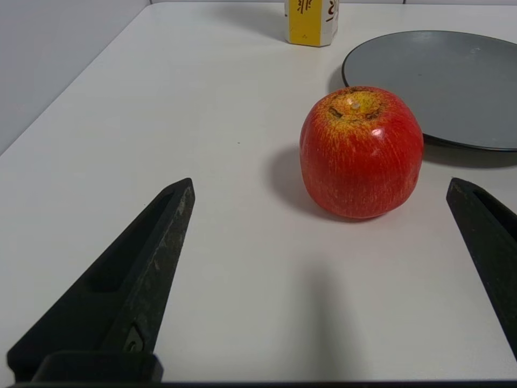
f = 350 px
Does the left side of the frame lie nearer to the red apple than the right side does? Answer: No
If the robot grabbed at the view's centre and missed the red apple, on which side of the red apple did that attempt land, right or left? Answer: Left
